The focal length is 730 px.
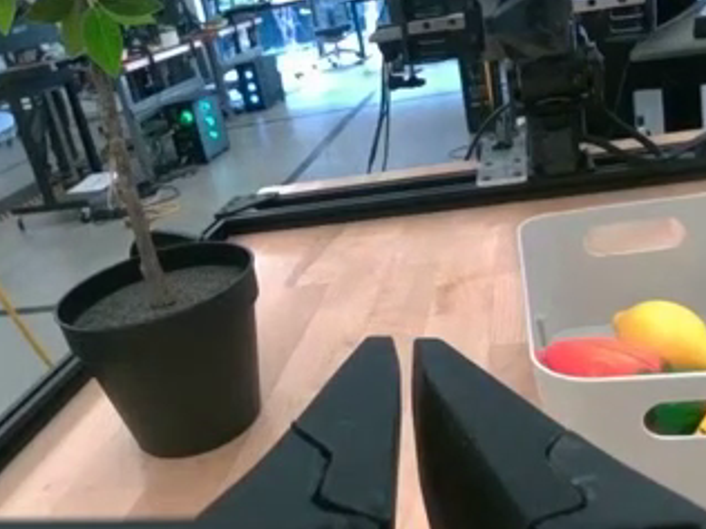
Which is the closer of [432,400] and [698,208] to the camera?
[432,400]

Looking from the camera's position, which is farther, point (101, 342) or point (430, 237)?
point (430, 237)

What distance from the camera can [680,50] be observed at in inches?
37.64

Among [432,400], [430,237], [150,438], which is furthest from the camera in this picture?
[430,237]

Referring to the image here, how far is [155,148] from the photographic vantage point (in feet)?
15.656

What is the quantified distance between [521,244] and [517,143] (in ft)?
1.407

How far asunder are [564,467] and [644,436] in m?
0.258

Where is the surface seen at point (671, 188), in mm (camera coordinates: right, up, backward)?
(297, 71, -675)

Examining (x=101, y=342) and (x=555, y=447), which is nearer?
(x=555, y=447)

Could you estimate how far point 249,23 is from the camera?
512.2 cm

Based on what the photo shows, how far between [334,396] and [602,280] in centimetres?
41.5

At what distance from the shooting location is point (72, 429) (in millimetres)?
485

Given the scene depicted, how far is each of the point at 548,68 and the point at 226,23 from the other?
466.8 centimetres

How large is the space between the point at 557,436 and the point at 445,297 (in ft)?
1.609

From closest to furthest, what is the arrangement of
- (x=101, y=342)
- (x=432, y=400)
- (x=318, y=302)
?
(x=432, y=400)
(x=101, y=342)
(x=318, y=302)

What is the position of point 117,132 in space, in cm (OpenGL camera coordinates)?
(-13.2, 7.4, -40.2)

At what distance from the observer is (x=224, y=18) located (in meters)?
4.921

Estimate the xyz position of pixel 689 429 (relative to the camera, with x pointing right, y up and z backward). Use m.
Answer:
(0.143, -0.070, -0.309)

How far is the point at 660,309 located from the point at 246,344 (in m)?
0.234

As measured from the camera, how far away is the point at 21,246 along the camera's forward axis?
403.1 centimetres

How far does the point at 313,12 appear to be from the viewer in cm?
499.4

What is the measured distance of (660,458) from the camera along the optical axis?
11.95 inches

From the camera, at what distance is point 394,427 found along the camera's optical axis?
3.06 inches
